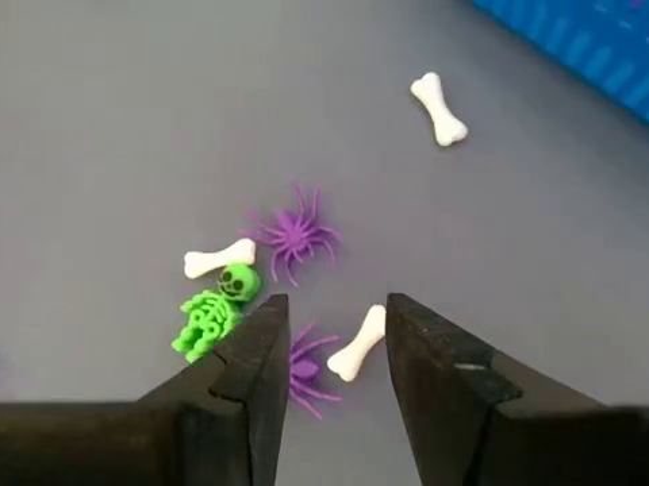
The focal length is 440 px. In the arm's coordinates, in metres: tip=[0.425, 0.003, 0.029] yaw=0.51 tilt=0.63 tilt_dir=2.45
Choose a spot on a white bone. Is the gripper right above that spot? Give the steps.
White bone: pixel (357, 343)
Spot straight below the gripper: (359, 321)
Gap right in the image: about 0.000 m
Gap up in the image: about -0.007 m
Image right, in the arm's axes = (cos(yaw), sin(yaw)) = (cos(0.51), sin(0.51)) = (0.873, 0.488)
Image up, in the arm's axes = (-sin(yaw), cos(yaw)) = (-0.488, 0.873)
Move = gap right * image right + gap up * image up = 0.000 * (0.873, 0.488) + (-0.007) * (-0.488, 0.873) = (0.003, -0.006) m
Target = tip + move = (0.425, 0.003) + (0.003, -0.006) = (0.428, -0.003) m
Length of the move = sqrt(0.003^2 + (-0.006)^2) = 0.007 m
Lined up (within 0.02 m)? 0.007 < 0.02, so yes
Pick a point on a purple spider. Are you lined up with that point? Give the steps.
Purple spider: pixel (307, 367)
Spot straight below the gripper: (359, 321)
Gap right in the image: about -0.016 m
Gap up in the image: about -0.014 m
Image right, in the arm's axes = (cos(yaw), sin(yaw)) = (cos(0.51), sin(0.51)) = (0.873, 0.488)
Image up, in the arm's axes = (-sin(yaw), cos(yaw)) = (-0.488, 0.873)
Move = gap right * image right + gap up * image up = -0.016 * (0.873, 0.488) + (-0.014) * (-0.488, 0.873) = (-0.007, -0.020) m
Target = tip + move = (0.425, 0.003) + (-0.007, -0.020) = (0.418, -0.017) m
Length of the move = sqrt((-0.007)^2 + (-0.020)^2) = 0.021 m
Lined up (within 0.02 m)? 0.021 >= 0.02, so no
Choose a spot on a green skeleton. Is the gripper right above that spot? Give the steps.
Green skeleton: pixel (211, 313)
Spot straight below the gripper: (359, 321)
Gap right in the image: about -0.045 m
Gap up in the image: about 0.002 m
Image right, in the arm's axes = (cos(yaw), sin(yaw)) = (cos(0.51), sin(0.51)) = (0.873, 0.488)
Image up, in the arm's axes = (-sin(yaw), cos(yaw)) = (-0.488, 0.873)
Move = gap right * image right + gap up * image up = -0.045 * (0.873, 0.488) + 0.002 * (-0.488, 0.873) = (-0.040, -0.020) m
Target = tip + move = (0.425, 0.003) + (-0.040, -0.020) = (0.385, -0.017) m
Length of the move = sqrt((-0.040)^2 + (-0.020)^2) = 0.045 m
Lined up (within 0.02 m)? 0.045 >= 0.02, so no
